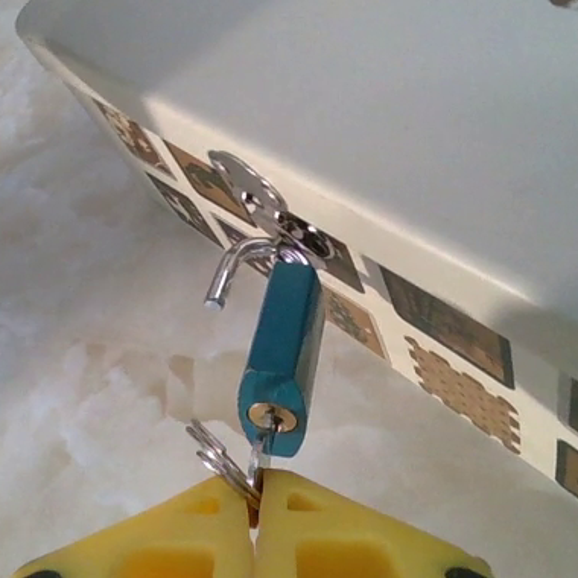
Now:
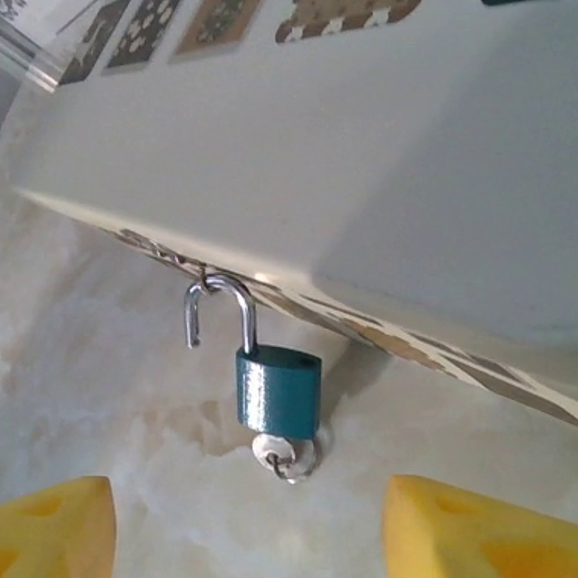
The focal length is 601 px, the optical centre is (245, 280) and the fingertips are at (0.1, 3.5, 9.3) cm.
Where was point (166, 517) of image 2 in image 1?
[96, 475]
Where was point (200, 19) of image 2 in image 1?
out of view
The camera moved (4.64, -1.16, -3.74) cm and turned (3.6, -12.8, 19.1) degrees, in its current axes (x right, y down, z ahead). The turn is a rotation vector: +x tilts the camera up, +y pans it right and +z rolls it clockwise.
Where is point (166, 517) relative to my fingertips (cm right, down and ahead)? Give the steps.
Same point in image 1: (96, 475)
Lens distortion: small
With the camera's turn undone = (96, 475) rotated by (-3.6, 12.8, -19.1) degrees = (307, 530)
Shift in x = 307 − 166 = 141 px
Pixels from centre = 307 − 245 = 62 px
Depth = (focal length × move right − pixels from centre × move ahead) ÷ shift = (601 × 4.64 − 62 × (-3.74)) ÷ 141 = (2788.64 − (-231.88)) ÷ 141 = 3020.52 ÷ 141 = 21.4 cm
Right of the camera = (x − centre x) × depth ÷ focal length = (166 − 245) × 21.4 ÷ 601 = -2.8 cm
Down from the camera = (y − centre y) × depth ÷ focal length = (517 − 280) × 21.4 ÷ 601 = 8.4 cm
From the fingertips = (right, down, depth) − fingertips = (-2.8, 8.4, 21.4) − (0.1, 3.5, 9.3) = (-2.9, 4.9, 12.1) cm
Would closing now pinch that exact spot? no
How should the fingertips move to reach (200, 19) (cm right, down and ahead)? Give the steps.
Same point in image 1: out of view, so can't triangulate
Depth by eye ≈ 16.5 cm
Right of the camera = (x − centre x) × depth ÷ focal length = (200 − 245) × 16.5 ÷ 601 = -1.2 cm
Down from the camera = (y − centre y) × depth ÷ focal length = (19 − 280) × 16.5 ÷ 601 = -7.2 cm
From the fingertips = (right, down, depth) − fingertips = (-1.2, -7.2, 16.5) − (0.1, 3.5, 9.3) = (-1.3, -10.7, 7.2) cm
Would closing now pinch that exact spot? no
